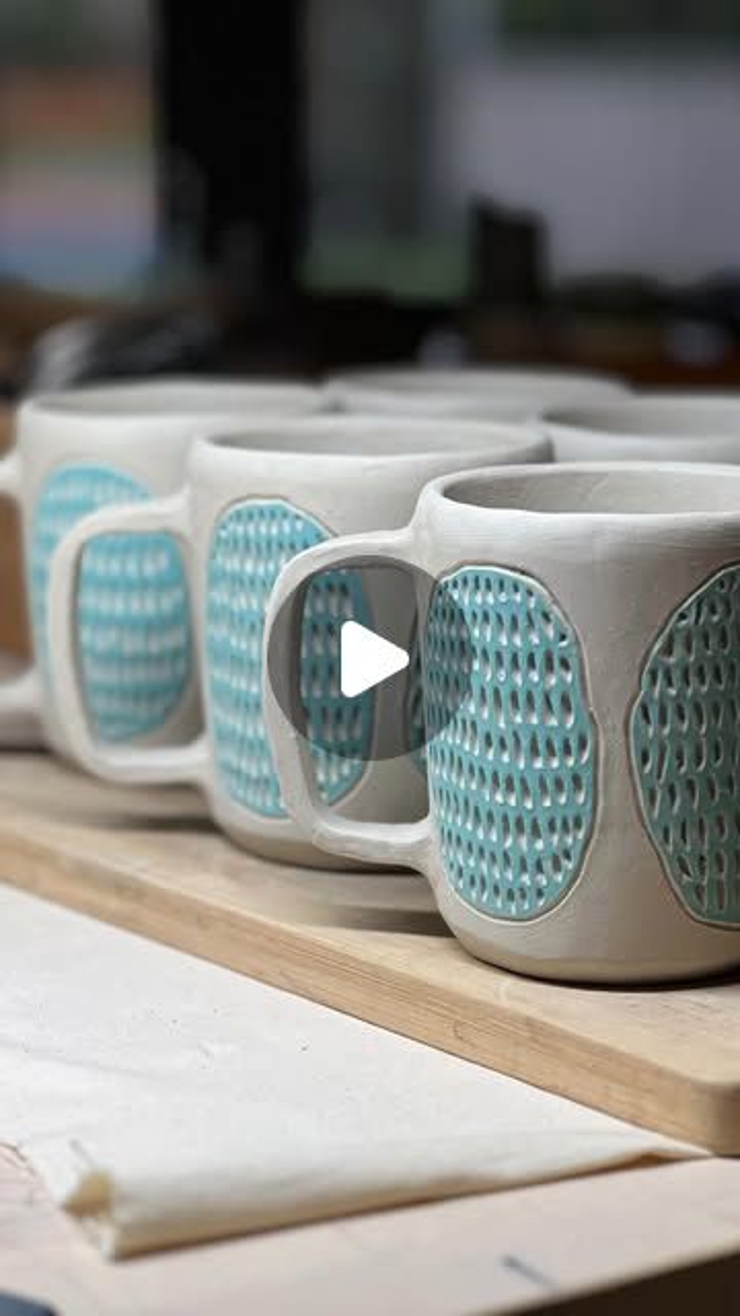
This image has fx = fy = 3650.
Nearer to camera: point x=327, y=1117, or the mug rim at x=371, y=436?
point x=327, y=1117
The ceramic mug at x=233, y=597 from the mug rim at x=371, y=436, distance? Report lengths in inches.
2.6 in
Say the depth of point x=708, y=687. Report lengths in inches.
30.9 in
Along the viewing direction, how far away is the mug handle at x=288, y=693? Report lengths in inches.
32.7 in
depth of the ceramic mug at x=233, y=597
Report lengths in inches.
34.4 in
